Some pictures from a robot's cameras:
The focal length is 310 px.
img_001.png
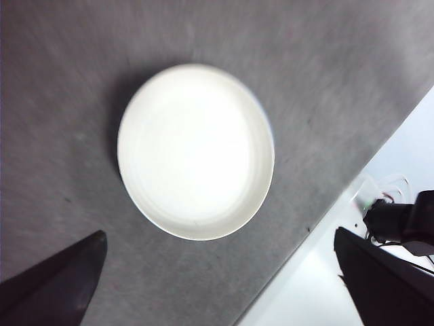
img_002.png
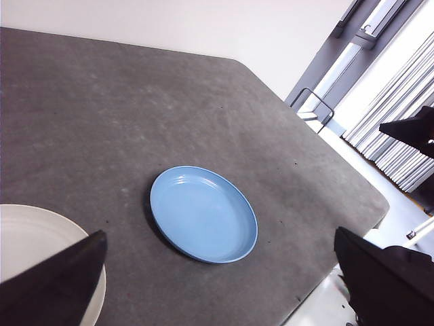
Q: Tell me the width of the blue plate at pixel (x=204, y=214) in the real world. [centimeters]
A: 19.9 cm.
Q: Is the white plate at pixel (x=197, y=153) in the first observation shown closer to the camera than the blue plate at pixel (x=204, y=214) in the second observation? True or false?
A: True.
